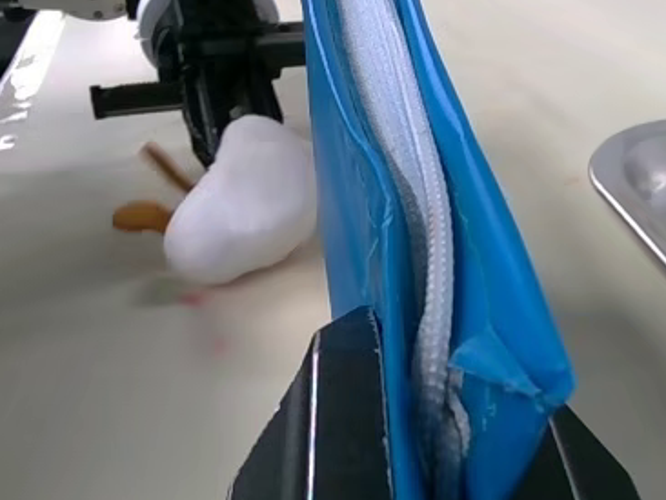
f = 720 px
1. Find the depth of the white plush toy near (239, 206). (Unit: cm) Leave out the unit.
24.3
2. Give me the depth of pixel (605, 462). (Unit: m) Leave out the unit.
0.065
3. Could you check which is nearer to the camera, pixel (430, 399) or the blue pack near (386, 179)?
pixel (430, 399)
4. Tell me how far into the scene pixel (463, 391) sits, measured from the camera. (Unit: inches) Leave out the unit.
2.7
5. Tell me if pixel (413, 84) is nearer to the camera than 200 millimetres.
yes
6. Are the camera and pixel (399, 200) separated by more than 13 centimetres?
no
